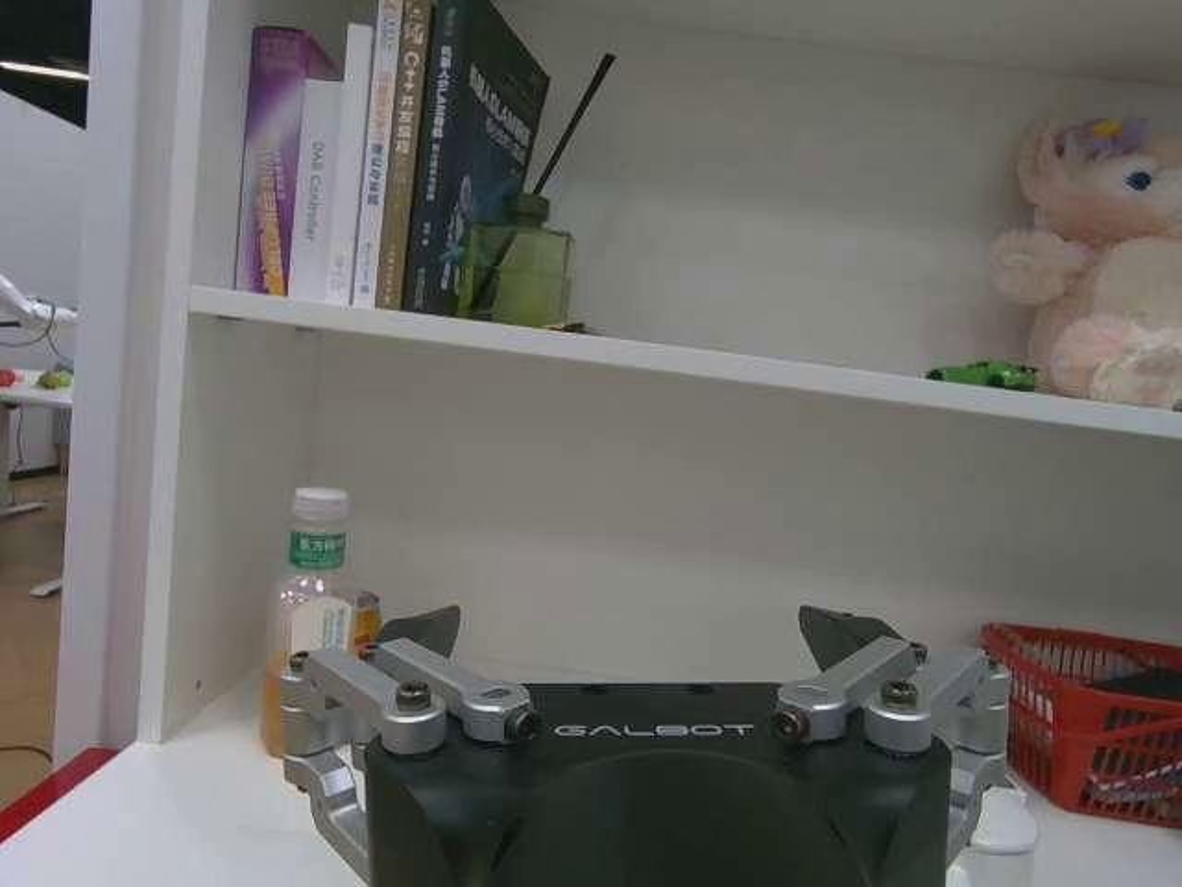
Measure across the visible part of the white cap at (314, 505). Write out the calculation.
Actual span ≈ 4.0 cm
Opposite edges: (292, 505), (348, 505)
Apparent span = 348 - 292 = 56 px
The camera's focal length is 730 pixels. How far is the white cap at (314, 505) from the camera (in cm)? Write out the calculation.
Distance from the camera = focal length * actual span / apparent span = 730 * 4.0 / 56 = 52.1 cm
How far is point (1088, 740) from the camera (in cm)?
60.3
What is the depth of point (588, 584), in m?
0.78
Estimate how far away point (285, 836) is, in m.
0.47
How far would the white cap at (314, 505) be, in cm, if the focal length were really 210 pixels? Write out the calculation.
Distance from the camera = focal length * actual span / apparent span = 210 * 4.0 / 56 = 15.0 cm
